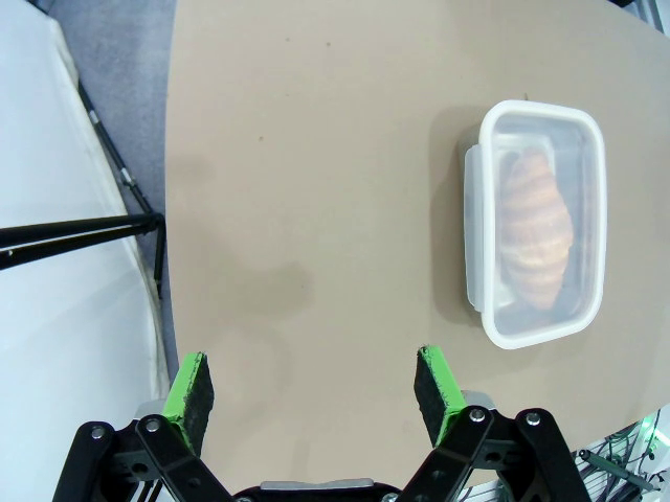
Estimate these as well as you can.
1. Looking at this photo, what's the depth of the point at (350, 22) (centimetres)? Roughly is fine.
28 cm.
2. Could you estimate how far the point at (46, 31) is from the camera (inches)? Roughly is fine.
32 in.
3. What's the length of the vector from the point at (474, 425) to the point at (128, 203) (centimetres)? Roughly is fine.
116 cm.
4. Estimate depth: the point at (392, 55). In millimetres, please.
285 mm.
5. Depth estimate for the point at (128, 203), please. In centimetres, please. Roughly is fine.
102 cm.
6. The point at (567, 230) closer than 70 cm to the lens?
Yes.
